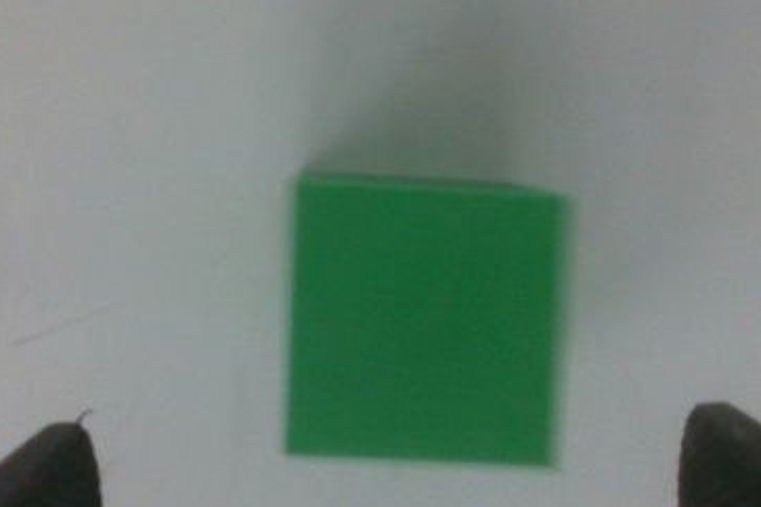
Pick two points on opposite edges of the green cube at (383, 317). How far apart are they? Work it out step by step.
Physical span ~ 4.6 cm
Opposite edges: (289, 313), (557, 325)
Apparent span = sqrt((557 - 289)**2 + (325 - 313)**2) = 268 px
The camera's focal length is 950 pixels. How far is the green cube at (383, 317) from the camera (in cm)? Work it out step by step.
Distance = focal length * physical span / apparent span = 950 * 4.6 / 268 = 16.3 cm
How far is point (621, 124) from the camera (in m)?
0.215
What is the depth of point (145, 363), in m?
0.220
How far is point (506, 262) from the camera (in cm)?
16.3
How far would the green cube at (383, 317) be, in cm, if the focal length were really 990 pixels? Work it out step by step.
Distance = focal length * physical span / apparent span = 990 * 4.6 / 268 = 17.0 cm
